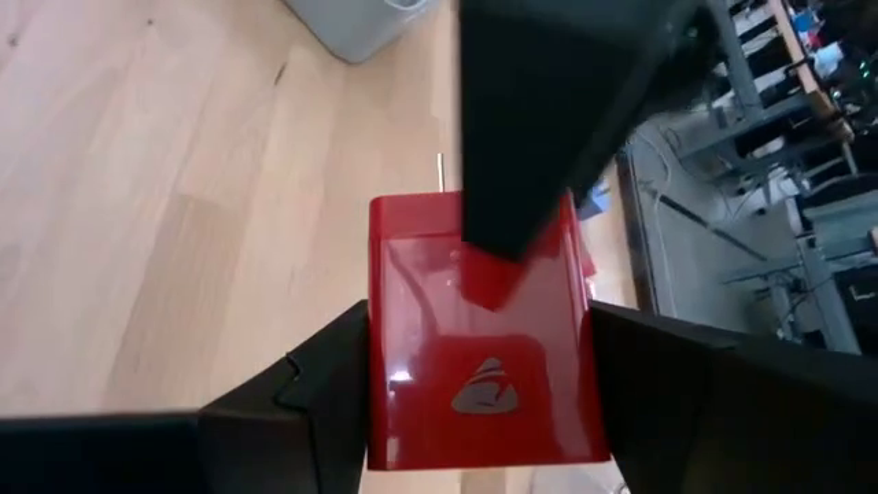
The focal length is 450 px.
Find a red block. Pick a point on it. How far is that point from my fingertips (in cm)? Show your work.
Where the fingertips would meet: pixel (480, 322), depth ≈ 10.9 cm
Red block: pixel (483, 391), depth ≈ 8.7 cm
Ahead = object depth - fingertip depth = 8.7 - 10.9 = -2.2 cm
Right of the fingertips ≈ -0.2 cm
Down from the fingertips ≈ 1.0 cm
Straight-line distance = √(ahead² + right² + down²) = √((-2.2)² + (-0.2)² + 1.0²) = 2.4 cm
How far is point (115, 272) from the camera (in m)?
0.244
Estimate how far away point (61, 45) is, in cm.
26.3
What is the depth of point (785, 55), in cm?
292.3
